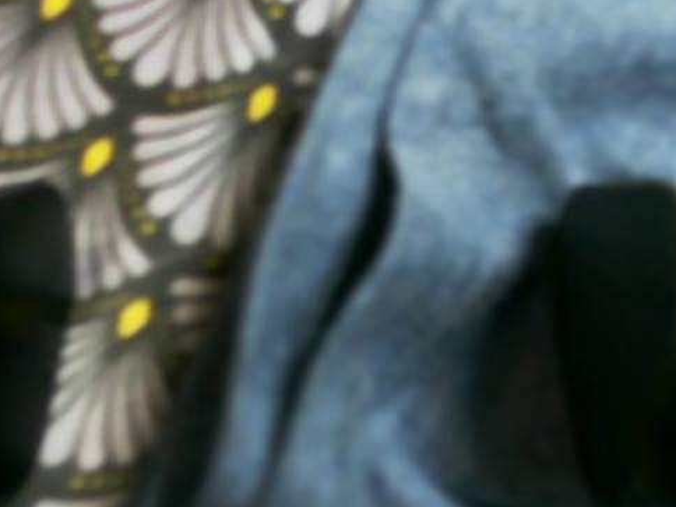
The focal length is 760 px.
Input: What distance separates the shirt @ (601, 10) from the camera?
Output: 0.125 m
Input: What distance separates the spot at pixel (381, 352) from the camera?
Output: 0.111 m
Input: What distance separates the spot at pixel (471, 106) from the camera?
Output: 0.125 m
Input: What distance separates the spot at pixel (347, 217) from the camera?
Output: 0.119 m
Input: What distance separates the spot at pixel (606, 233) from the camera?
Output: 0.088 m
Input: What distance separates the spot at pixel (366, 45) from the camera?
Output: 0.124 m
